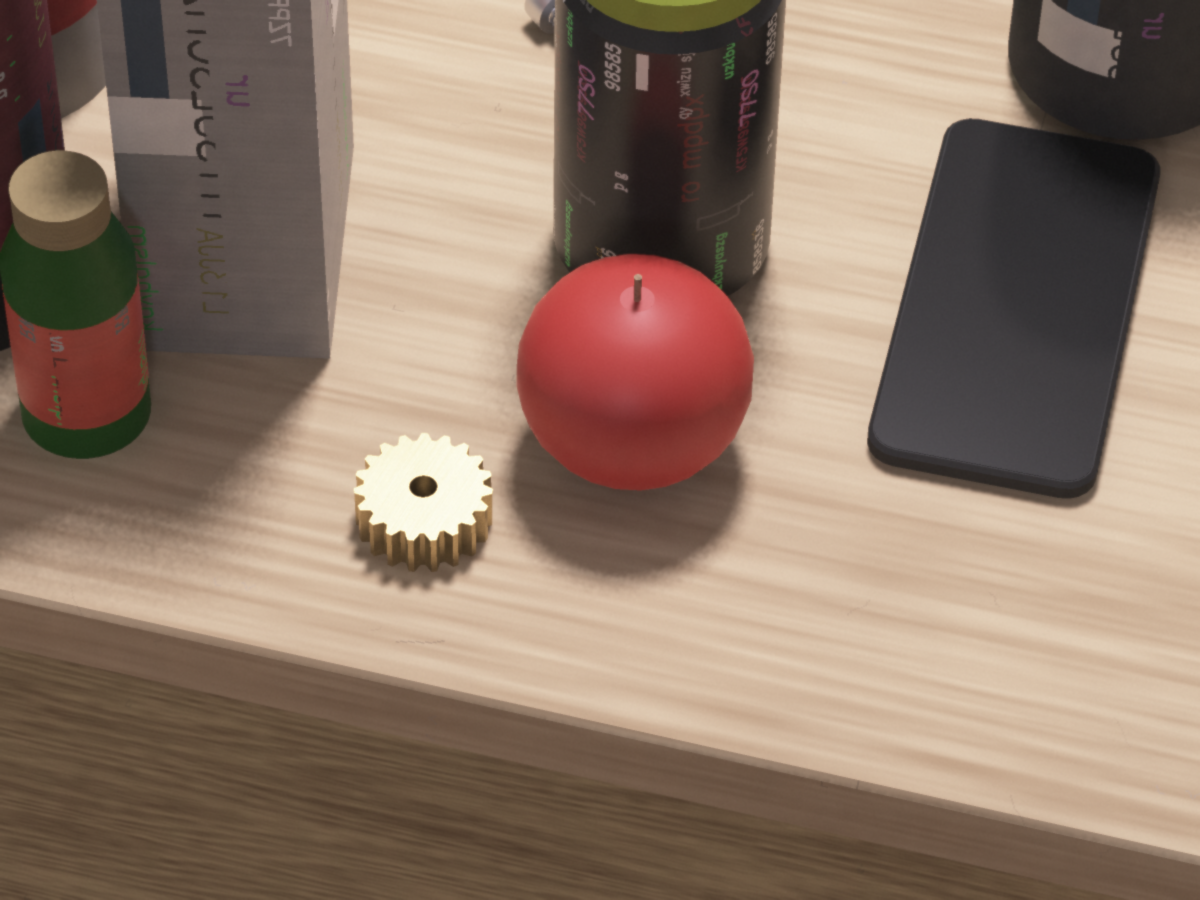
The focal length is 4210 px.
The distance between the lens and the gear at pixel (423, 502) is 1.32 meters.
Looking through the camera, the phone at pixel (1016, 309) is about 1.39 meters away.
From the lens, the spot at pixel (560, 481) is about 1.35 meters away.
